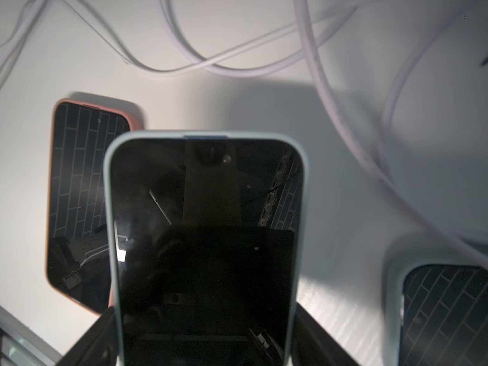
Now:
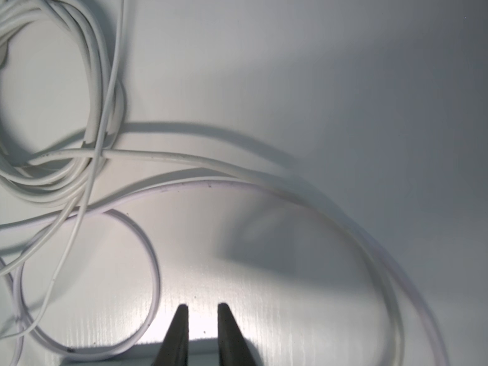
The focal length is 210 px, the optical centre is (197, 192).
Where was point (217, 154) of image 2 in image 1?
out of view
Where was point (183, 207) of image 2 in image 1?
out of view
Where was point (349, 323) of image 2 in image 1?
out of view
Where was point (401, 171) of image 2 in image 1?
out of view
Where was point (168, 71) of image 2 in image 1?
out of view
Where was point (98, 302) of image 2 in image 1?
out of view
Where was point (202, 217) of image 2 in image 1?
out of view
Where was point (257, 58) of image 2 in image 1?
out of view
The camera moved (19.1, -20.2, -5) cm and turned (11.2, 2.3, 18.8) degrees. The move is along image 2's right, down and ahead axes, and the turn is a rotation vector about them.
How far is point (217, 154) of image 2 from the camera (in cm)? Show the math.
Same point in image 1: out of view, so can't triangulate
Estimated depth: about 12.1 cm
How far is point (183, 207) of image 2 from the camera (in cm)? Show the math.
Same point in image 1: out of view, so can't triangulate
Estimated depth: about 12.7 cm
